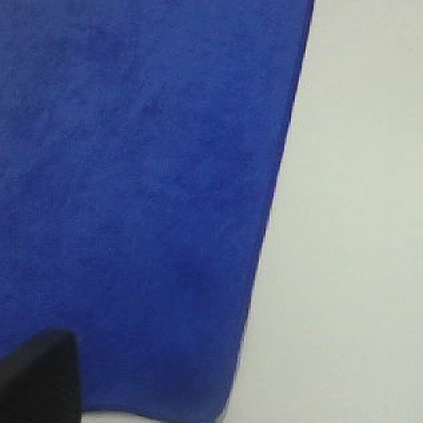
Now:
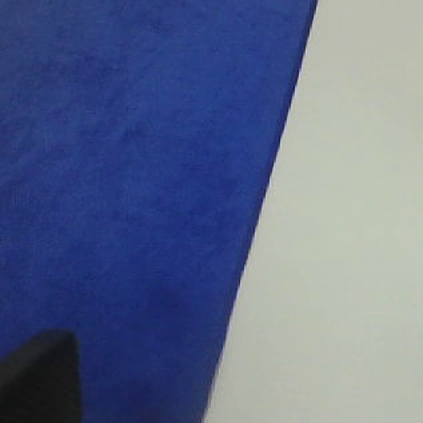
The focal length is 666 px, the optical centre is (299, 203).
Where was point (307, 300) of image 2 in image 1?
[323, 269]
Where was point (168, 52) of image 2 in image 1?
[178, 22]
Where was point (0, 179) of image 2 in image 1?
[28, 162]
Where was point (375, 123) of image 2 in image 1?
[384, 87]
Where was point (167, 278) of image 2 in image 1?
[191, 252]
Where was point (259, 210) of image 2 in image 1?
[274, 182]
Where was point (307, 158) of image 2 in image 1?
[318, 127]
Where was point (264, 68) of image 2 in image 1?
[273, 35]
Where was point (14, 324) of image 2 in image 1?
[54, 302]
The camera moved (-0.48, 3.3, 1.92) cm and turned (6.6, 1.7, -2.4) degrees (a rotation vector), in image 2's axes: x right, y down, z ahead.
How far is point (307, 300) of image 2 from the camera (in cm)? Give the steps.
Same point in image 1: (323, 269)
Lens distortion: small
Without the rotation = (323, 269) rotated by (-6.6, -1.7, 2.4) degrees = (299, 348)
Parallax in y = 348 - 300 = 48 px
Pixels from centre = 348 - 203 = 145 px
Depth = (focal length * move down - pixels from centre * move ahead) / parallax = (666 * 3.3 - 145 * 1.92) / 48 = (2197.8 - 278.4) / 48 = 1919.4 / 48 = 40.0 cm
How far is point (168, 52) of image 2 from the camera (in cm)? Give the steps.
Same point in image 1: (178, 22)
Lens distortion: small
Without the rotation = (178, 22) rotated by (-6.6, -1.7, 2.4) degrees = (167, 96)
Parallax in y = 96 - 52 = 44 px
Pixels from centre = 96 - 203 = -107 px
Depth = (focal length * move down - pixels from centre * move ahead) / parallax = (666 * 3.3 - (-107) * 1.92) / 44 = (2197.8 - (-205.44)) / 44 = 2403.24 / 44 = 54.6 cm
